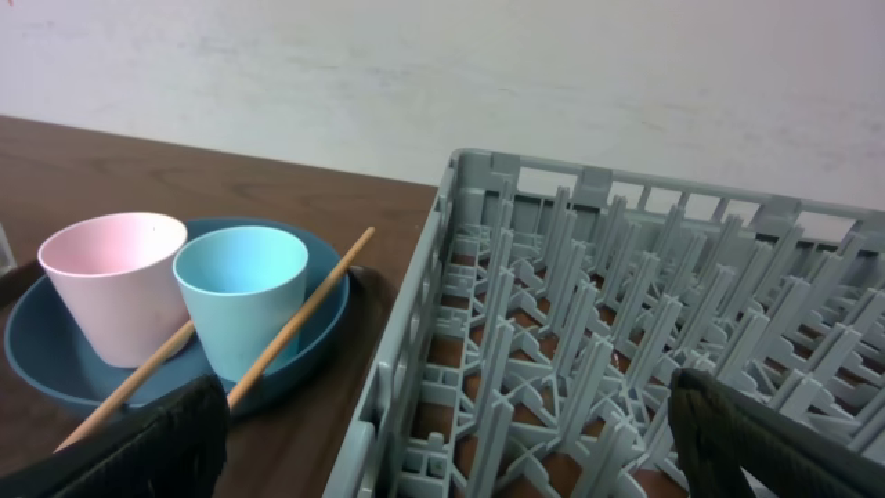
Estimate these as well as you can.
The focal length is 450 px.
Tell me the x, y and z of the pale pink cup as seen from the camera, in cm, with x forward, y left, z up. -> 28.9, 21.6, -0.7
